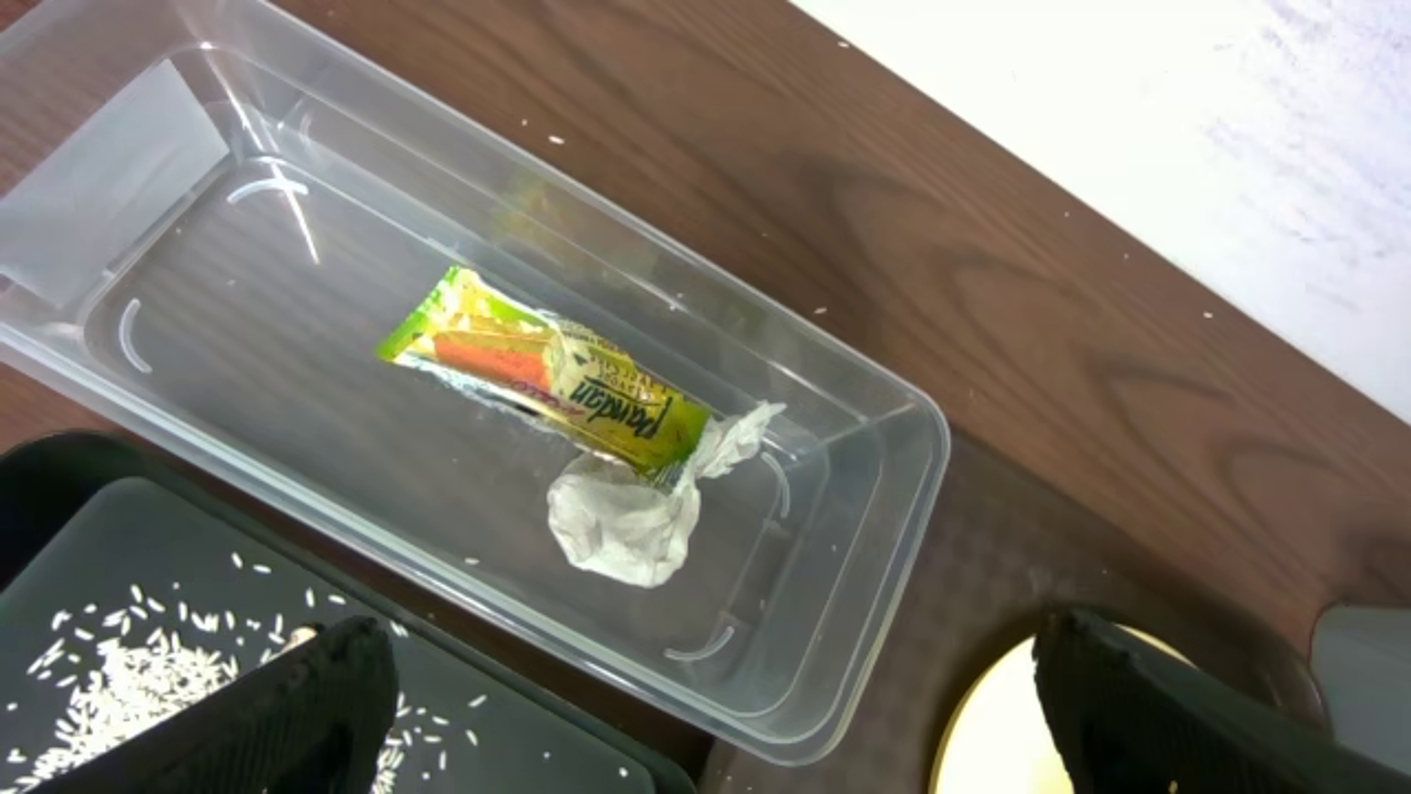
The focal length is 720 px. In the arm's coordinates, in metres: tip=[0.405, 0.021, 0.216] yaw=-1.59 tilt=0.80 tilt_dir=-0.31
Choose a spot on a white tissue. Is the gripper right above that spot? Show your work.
White tissue: pixel (620, 521)
Spot straight below the gripper: (559, 631)
Error right in the picture ≈ 0.019 m
Error up in the picture ≈ 0.042 m
Picture right, in the arm's axes = (cos(yaw), sin(yaw)) = (cos(-1.59), sin(-1.59)) = (-0.019, -1.000)
Picture up, in the arm's axes = (-sin(yaw), cos(yaw)) = (1.000, -0.019)
Move = error right * picture right + error up * picture up = 0.019 * (-0.019, -1.000) + 0.042 * (1.000, -0.019) = (0.042, -0.020) m
New position = tip + move = (0.405, 0.021) + (0.042, -0.020) = (0.447, 0.001) m
Distance to move = sqrt(0.042^2 + (-0.020)^2) = 0.047 m
Lined up (within 0.02 m)? 0.047 >= 0.02, so no
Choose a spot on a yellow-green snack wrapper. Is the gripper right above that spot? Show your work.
Yellow-green snack wrapper: pixel (512, 353)
Spot straight below the gripper: (559, 631)
Error right in the picture ≈ -0.028 m
Error up in the picture ≈ 0.110 m
Picture right, in the arm's axes = (cos(yaw), sin(yaw)) = (cos(-1.59), sin(-1.59)) = (-0.019, -1.000)
Picture up, in the arm's axes = (-sin(yaw), cos(yaw)) = (1.000, -0.019)
Move = error right * picture right + error up * picture up = -0.028 * (-0.019, -1.000) + 0.110 * (1.000, -0.019) = (0.111, 0.026) m
New position = tip + move = (0.405, 0.021) + (0.111, 0.026) = (0.516, 0.047) m
Distance to move = sqrt(0.111^2 + 0.026^2) = 0.114 m
Lined up (within 0.02 m)? 0.114 >= 0.02, so no
